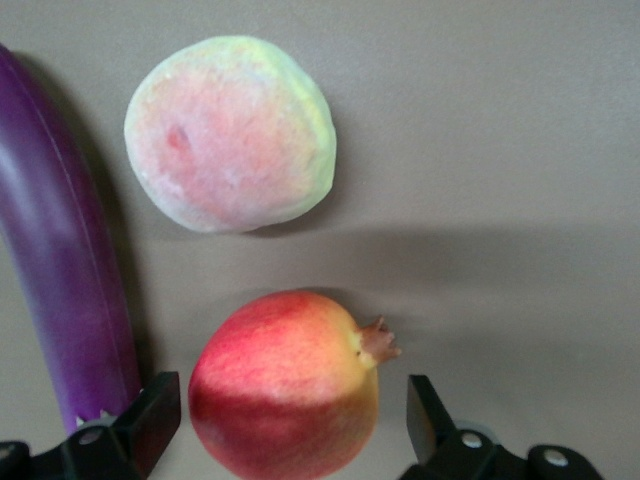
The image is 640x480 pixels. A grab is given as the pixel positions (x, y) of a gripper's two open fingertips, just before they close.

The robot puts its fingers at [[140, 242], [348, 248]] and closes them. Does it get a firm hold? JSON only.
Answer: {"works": false, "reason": "slips"}

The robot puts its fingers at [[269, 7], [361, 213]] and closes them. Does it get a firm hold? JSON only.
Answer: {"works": false, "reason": "slips"}

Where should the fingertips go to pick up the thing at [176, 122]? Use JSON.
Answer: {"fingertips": [[211, 249], [270, 27]]}

